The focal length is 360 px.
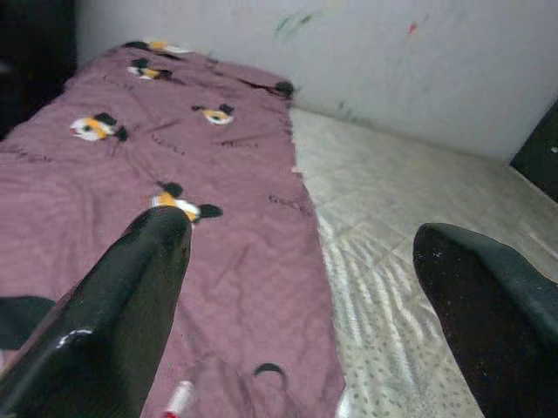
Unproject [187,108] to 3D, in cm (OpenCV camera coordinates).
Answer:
(-26.8, -28.3, 100.2)

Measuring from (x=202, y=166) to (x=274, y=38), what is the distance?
71.8 cm

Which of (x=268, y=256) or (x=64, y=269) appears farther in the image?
(x=268, y=256)

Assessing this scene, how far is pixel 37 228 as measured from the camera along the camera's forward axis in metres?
0.527

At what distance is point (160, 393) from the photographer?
1.274 feet

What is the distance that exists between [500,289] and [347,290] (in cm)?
60.0

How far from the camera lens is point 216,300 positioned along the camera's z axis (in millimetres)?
518

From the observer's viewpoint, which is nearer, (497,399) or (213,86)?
(497,399)

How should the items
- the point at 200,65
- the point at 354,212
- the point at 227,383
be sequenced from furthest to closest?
the point at 200,65 → the point at 354,212 → the point at 227,383

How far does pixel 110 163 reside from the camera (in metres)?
0.710

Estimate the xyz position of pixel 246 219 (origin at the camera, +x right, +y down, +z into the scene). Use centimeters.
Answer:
(-6.9, 2.2, 68.9)

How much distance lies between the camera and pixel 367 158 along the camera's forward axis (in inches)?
47.13

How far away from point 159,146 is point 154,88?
1.050 ft

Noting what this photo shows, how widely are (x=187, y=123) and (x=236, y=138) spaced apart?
136 millimetres

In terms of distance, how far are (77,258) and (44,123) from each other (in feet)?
1.407

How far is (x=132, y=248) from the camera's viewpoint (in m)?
0.074

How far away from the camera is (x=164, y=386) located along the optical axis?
1.299ft

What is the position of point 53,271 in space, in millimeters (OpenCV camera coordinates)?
(-310, 85, 479)

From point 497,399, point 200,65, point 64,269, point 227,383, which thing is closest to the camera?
point 497,399

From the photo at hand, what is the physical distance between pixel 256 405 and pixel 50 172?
1.799 ft

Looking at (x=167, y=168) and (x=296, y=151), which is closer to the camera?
(x=167, y=168)

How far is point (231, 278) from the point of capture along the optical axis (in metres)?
0.560

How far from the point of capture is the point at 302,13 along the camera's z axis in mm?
1238
